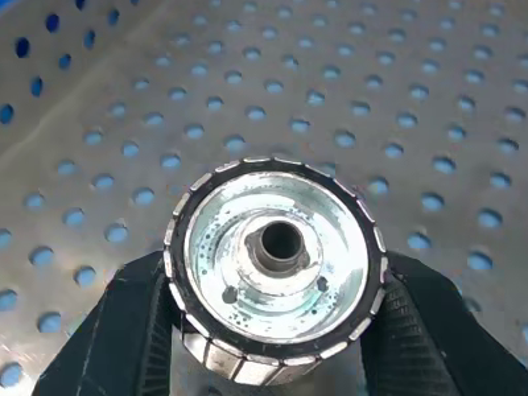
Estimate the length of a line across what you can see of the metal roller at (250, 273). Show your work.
Physical size ≈ 3.6 cm
Edges: (172, 293), (381, 242)
Size in the image = √((381 - 172)² + (293 - 242)²) = 215 px
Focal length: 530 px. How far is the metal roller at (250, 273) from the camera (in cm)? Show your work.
Depth = focal length · physical size / size in the image = 530 · 3.6 / 215 = 8.9 cm
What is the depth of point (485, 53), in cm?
19.6
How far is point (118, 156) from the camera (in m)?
0.175
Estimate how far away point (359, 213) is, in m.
0.092
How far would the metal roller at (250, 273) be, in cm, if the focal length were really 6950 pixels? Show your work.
Depth = focal length · physical size / size in the image = 6950 · 3.6 / 215 = 116.4 cm
